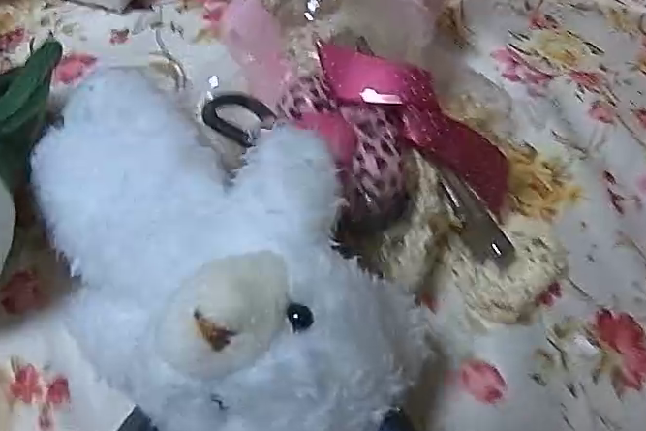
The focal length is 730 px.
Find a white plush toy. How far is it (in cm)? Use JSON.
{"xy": [217, 305], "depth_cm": 11.3}
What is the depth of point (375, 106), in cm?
17.3
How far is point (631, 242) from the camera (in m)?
0.210
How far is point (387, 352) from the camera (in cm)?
12.3
